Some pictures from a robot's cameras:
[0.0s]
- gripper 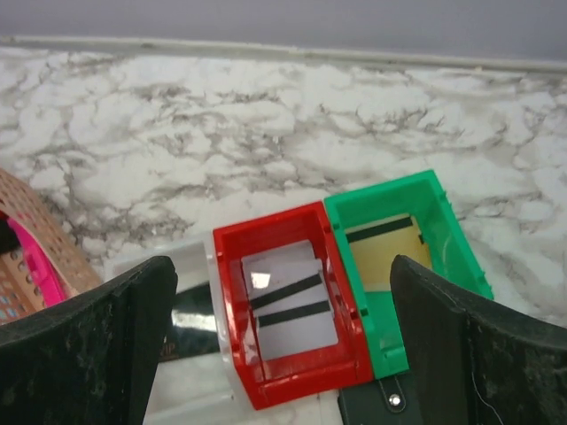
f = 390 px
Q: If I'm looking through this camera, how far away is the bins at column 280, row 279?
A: Approx. 45 cm
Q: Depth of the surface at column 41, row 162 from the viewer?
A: Approx. 58 cm
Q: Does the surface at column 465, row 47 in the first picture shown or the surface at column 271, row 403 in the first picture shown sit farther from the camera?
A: The surface at column 465, row 47 in the first picture shown
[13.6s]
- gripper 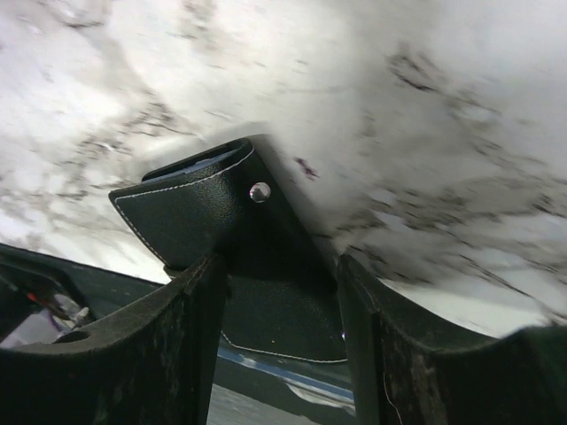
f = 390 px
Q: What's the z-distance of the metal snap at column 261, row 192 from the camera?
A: Approx. 13 cm
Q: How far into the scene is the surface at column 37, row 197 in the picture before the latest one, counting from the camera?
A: Approx. 53 cm
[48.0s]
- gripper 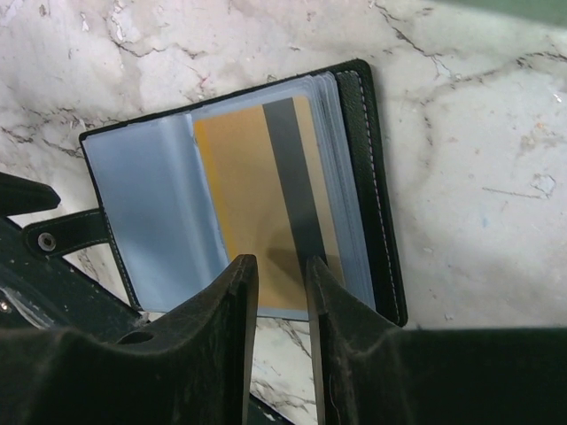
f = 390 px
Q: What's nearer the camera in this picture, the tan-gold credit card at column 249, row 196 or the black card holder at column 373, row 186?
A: The black card holder
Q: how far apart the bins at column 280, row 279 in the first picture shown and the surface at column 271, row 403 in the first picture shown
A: Approx. 13 cm
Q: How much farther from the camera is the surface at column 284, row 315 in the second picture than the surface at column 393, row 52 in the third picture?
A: 3 cm
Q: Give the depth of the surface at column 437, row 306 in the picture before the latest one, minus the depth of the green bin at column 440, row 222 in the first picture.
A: -24 cm
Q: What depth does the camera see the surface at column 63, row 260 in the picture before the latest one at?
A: Approx. 29 cm
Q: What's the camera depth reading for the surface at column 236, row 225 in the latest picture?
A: Approx. 16 cm
